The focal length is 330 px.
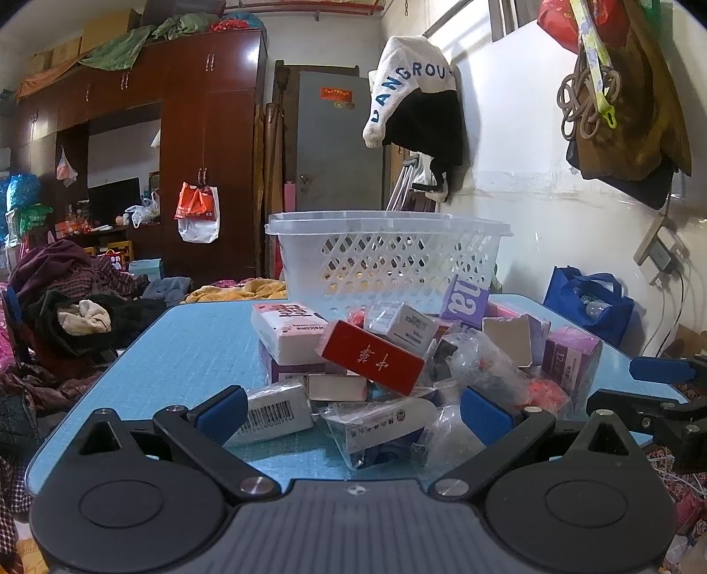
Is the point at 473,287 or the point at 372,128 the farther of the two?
the point at 372,128

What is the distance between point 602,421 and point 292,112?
308.4 centimetres

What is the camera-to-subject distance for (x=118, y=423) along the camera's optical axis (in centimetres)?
7.6

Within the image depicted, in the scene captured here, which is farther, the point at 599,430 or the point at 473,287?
the point at 473,287

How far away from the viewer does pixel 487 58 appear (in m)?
1.01

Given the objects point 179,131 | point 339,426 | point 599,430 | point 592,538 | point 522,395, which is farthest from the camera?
point 179,131

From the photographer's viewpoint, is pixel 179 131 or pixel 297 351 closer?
pixel 297 351

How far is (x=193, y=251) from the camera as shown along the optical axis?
235.3cm

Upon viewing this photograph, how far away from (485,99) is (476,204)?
0.49 m

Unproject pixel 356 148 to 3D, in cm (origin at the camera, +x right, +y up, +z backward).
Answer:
(2.9, 144.6, -263.0)

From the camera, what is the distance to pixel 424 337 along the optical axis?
8.92 inches

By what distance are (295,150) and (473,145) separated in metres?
1.77

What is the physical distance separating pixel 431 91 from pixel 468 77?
0.20 meters

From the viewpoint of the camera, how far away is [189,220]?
223.3 cm

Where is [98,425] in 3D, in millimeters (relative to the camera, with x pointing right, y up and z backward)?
(-76, -33, -72)

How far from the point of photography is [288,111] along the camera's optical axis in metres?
2.50

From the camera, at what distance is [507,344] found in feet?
0.73

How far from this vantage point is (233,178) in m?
2.24

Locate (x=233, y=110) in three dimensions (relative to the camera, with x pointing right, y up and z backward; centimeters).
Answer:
(-91.1, 155.2, -204.7)

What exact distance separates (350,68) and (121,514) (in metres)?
3.34

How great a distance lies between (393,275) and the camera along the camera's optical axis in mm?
342

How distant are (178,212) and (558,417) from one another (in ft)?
8.58

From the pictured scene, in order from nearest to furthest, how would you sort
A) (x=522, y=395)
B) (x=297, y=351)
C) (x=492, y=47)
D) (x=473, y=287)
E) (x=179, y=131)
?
(x=522, y=395) < (x=297, y=351) < (x=473, y=287) < (x=492, y=47) < (x=179, y=131)
